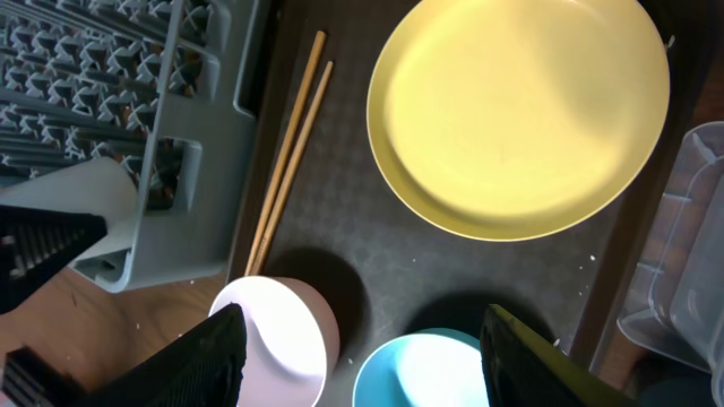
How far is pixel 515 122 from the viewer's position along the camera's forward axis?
0.255m

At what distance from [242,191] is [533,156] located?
10.00 inches

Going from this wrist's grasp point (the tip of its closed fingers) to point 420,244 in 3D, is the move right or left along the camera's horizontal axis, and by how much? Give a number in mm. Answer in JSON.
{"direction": "right", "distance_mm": 48}

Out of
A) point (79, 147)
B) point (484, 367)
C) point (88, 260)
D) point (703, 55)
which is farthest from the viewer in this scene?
point (79, 147)

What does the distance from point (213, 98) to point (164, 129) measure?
0.160 ft

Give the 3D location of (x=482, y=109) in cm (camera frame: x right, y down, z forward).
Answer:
(8.9, -6.7, 26.3)

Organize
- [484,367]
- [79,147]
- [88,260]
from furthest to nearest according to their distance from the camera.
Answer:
[79,147]
[88,260]
[484,367]

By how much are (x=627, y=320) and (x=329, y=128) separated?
0.836 feet

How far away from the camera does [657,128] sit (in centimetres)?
21.1

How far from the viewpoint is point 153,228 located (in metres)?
0.288

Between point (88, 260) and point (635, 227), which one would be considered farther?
point (88, 260)

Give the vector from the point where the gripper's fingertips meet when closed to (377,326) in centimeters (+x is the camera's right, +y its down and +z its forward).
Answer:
(1.5, 6.8, 20.7)

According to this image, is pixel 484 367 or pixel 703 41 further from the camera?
pixel 703 41

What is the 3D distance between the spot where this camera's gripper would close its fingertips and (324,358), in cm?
19.6

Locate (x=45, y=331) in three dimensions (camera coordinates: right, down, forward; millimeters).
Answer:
(-437, 182, 508)

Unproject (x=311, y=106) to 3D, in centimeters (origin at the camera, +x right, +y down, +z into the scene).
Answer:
(-4.1, -8.3, 32.0)

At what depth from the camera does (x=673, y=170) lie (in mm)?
220

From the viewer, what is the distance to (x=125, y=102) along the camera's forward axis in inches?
16.17

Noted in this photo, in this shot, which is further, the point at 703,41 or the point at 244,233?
the point at 244,233

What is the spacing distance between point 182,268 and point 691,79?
1.297 feet

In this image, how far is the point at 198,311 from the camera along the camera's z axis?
1.272 feet

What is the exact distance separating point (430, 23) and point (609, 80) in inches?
4.92

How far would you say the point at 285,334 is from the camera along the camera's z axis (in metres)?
0.337

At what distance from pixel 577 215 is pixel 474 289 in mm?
87

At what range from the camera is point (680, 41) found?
0.220 m

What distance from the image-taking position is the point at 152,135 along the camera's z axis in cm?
26.9

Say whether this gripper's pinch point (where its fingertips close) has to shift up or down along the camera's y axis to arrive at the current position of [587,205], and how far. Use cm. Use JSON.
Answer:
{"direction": "up", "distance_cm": 3.3}
